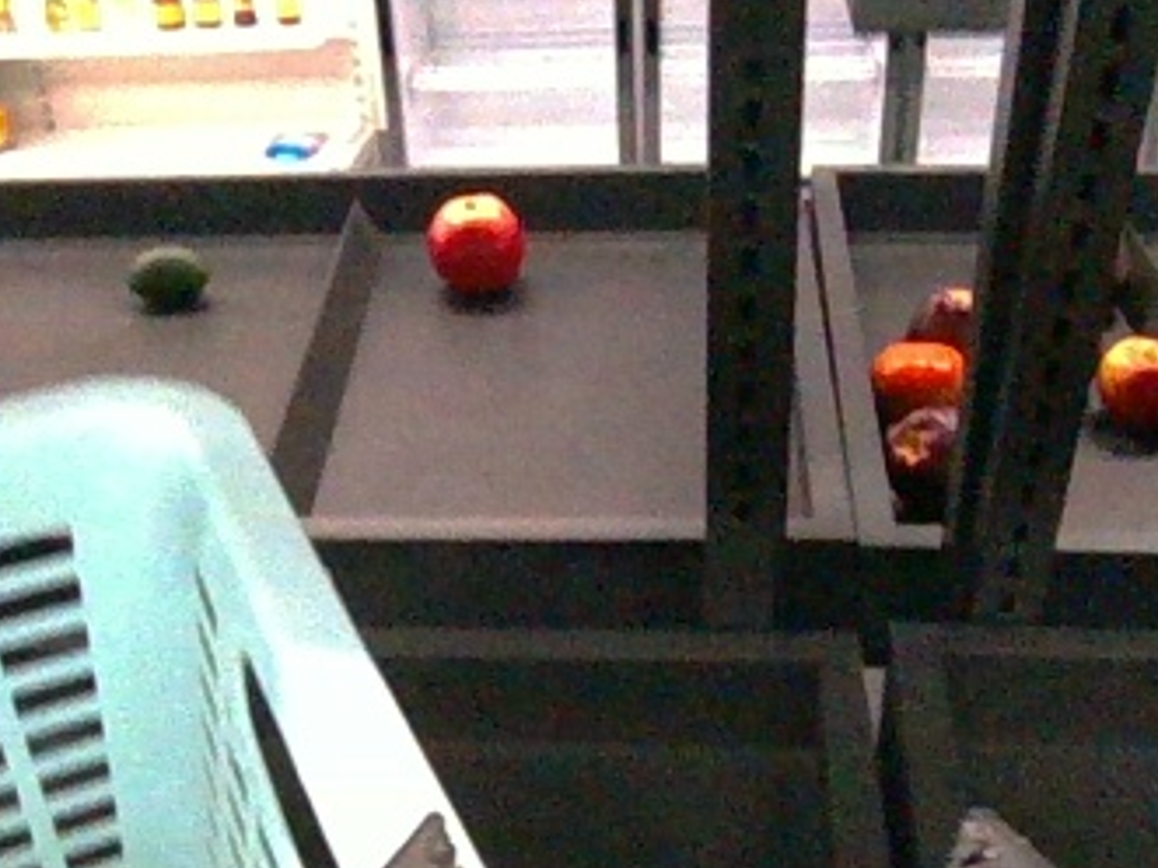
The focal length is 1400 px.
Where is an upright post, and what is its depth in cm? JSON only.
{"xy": [760, 204], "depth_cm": 69.6}
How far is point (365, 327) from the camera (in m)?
1.305
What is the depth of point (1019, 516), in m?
0.772
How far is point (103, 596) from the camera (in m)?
0.366
